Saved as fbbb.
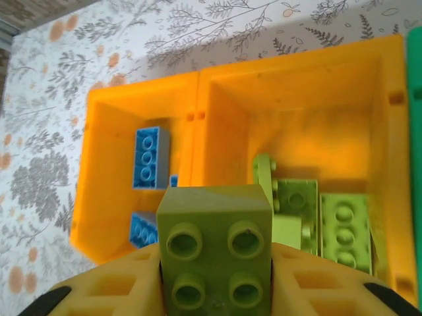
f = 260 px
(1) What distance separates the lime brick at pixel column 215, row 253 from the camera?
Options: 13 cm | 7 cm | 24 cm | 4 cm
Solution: 7 cm
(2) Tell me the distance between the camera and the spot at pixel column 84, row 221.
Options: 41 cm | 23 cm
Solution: 23 cm
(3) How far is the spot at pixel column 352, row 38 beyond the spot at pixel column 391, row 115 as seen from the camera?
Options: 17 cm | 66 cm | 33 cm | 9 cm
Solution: 9 cm
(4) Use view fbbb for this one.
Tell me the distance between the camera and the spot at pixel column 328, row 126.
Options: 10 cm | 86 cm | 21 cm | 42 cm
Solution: 21 cm
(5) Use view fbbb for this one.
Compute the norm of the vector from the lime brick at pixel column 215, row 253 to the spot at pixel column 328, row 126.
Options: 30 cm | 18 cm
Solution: 18 cm
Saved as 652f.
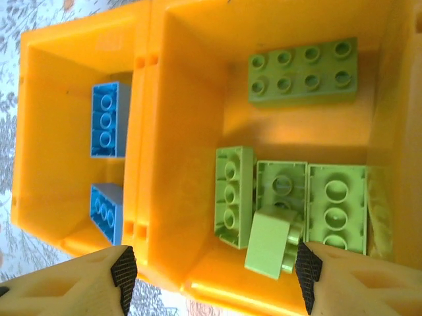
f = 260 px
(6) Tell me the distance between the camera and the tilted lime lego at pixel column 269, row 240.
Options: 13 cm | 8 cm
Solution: 13 cm
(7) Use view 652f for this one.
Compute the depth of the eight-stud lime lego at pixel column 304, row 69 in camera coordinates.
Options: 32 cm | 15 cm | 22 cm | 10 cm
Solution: 15 cm
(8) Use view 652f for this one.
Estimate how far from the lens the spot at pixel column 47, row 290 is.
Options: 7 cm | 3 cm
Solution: 7 cm
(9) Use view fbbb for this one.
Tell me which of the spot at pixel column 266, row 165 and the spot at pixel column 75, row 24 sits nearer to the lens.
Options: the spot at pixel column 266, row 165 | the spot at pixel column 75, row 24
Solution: the spot at pixel column 266, row 165
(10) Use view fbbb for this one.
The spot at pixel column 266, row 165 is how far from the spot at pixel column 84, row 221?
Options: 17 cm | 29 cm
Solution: 17 cm
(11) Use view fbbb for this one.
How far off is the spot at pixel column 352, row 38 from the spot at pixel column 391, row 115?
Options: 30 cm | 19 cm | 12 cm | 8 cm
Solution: 12 cm
